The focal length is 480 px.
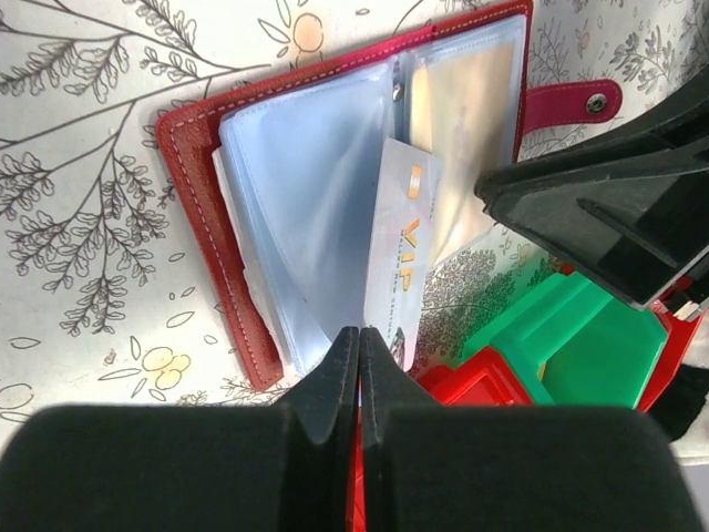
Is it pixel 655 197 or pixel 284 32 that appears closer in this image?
pixel 284 32

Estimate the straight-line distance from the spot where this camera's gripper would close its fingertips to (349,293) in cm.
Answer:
2.6

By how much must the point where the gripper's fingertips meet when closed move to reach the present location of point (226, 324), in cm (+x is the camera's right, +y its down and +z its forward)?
(-4.5, -0.1, 1.2)

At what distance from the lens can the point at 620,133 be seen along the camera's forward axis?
20.1 centimetres

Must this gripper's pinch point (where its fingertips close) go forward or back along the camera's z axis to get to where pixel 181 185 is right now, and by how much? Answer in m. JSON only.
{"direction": "back", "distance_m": 0.020}

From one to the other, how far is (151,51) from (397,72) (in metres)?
0.077

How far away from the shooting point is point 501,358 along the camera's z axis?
0.244 meters

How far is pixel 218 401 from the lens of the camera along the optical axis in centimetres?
17.3

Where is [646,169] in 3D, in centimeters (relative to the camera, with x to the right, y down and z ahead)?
(10.9, -3.6, 17.4)

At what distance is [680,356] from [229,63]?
0.454m

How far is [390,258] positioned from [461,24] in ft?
0.286

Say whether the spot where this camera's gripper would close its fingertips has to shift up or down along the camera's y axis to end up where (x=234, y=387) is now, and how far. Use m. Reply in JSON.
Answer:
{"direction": "down", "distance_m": 0.024}

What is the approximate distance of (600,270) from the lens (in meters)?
0.200

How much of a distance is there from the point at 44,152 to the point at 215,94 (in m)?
0.041

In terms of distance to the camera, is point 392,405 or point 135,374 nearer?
point 392,405

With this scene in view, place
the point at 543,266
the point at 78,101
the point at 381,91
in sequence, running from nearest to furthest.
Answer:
the point at 78,101
the point at 381,91
the point at 543,266

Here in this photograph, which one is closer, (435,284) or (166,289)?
(166,289)

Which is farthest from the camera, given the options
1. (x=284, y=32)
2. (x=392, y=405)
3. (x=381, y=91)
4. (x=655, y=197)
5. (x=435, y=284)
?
(x=435, y=284)

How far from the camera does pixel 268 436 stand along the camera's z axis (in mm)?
33

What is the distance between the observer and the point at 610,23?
246 mm

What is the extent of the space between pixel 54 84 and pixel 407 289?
115 millimetres

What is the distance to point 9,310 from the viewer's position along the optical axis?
0.116 metres

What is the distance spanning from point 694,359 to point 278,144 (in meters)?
0.492

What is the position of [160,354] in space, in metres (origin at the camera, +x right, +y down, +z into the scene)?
(-0.060, 0.027, 0.148)

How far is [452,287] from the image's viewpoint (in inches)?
9.83

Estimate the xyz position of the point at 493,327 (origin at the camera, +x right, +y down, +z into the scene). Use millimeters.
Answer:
(86, 38, 290)

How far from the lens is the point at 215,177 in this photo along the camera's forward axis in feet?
0.438
